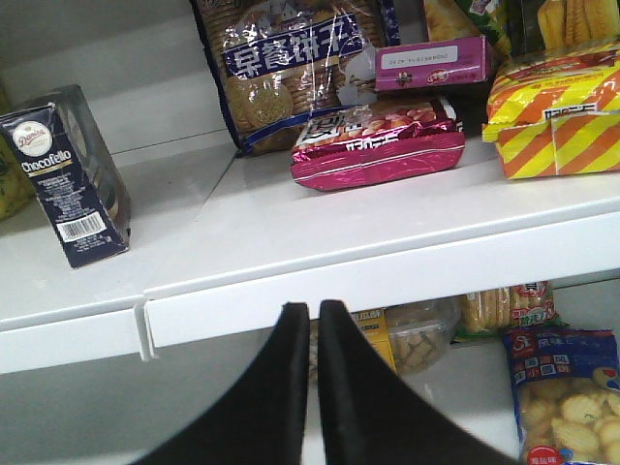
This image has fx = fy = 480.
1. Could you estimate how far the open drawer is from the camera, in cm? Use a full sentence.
I'd need a view that shows the open drawer, and this one doesn't.
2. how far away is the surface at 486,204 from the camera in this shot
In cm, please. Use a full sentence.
From where the picture was taken, the surface at 486,204 is about 27.6 centimeters away.
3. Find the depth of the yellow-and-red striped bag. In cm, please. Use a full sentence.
The image puts the yellow-and-red striped bag at a depth of 25.4 centimeters.
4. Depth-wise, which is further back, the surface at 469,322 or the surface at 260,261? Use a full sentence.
Comparing the surface at 469,322 with the surface at 260,261, the object at greater depth is the surface at 469,322.
